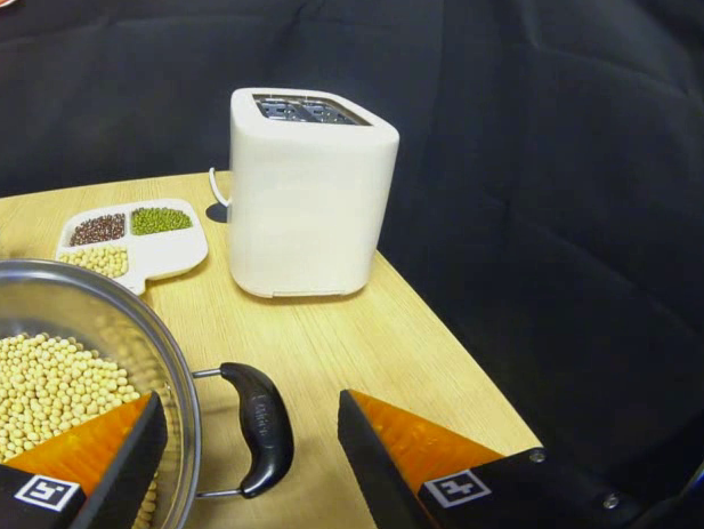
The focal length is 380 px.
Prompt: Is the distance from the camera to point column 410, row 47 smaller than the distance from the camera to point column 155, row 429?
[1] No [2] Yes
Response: 1

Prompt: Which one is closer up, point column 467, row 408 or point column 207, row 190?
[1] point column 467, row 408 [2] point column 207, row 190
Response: 1

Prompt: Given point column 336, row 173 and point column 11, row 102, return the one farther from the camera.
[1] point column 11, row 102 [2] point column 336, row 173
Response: 1

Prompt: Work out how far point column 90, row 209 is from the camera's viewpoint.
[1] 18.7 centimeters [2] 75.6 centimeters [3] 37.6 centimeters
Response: 3

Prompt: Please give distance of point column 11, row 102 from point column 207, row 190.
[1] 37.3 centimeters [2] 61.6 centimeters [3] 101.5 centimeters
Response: 1

